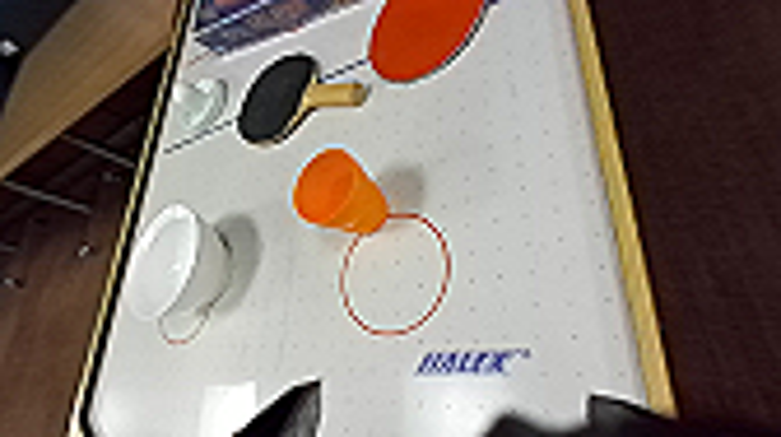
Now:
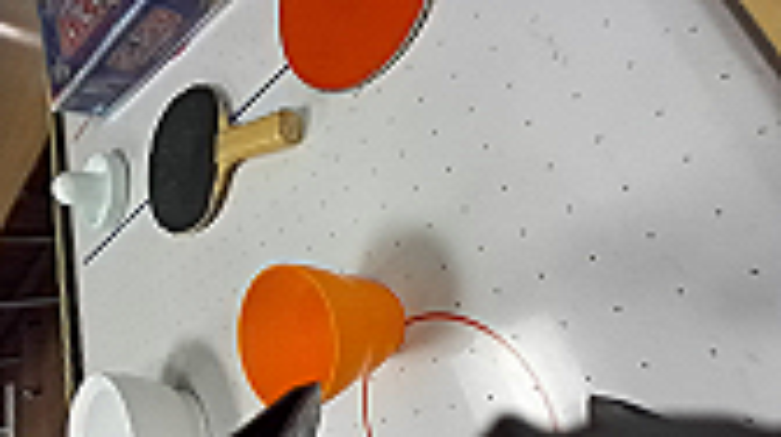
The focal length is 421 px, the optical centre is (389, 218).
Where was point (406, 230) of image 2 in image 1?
[405, 167]
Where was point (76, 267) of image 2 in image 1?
[157, 153]
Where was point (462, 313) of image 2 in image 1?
[421, 215]
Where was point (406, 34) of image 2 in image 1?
[443, 61]
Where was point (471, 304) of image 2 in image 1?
[427, 211]
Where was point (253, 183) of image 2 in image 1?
[320, 124]
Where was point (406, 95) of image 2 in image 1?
[431, 95]
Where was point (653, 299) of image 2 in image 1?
[513, 218]
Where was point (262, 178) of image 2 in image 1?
[327, 122]
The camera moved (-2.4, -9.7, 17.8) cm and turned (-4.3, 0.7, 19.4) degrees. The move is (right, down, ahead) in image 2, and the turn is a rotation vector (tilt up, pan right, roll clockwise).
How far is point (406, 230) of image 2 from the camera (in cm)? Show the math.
In image 1: (405, 167)
Lens distortion: small
Corrected for the turn = (405, 167) rotated by (4.3, -0.7, -19.4) degrees = (377, 134)
Parallax in y = 134 - 230 = -96 px
Pixels from centre = 134 - 218 = -84 px
Depth = (focal length * move down - pixels from centre * move ahead) / parallax = (421 * (-9.7) - (-84) * 17.8) / (-96) = (-4083.7 - (-1495.2)) / (-96) = -2588.5 / (-96) = 27.0 cm
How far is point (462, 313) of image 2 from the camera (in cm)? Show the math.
In image 1: (421, 215)
Lens distortion: small
Corrected for the turn = (421, 215) rotated by (4.3, -0.7, -19.4) degrees = (408, 174)
Parallax in y = 174 - 313 = -139 px
Pixels from centre = 174 - 218 = -44 px
Depth = (focal length * move down - pixels from centre * move ahead) / parallax = (421 * (-9.7) - (-44) * 17.8) / (-139) = (-4083.7 - (-783.2)) / (-139) = -3300.5 / (-139) = 23.7 cm
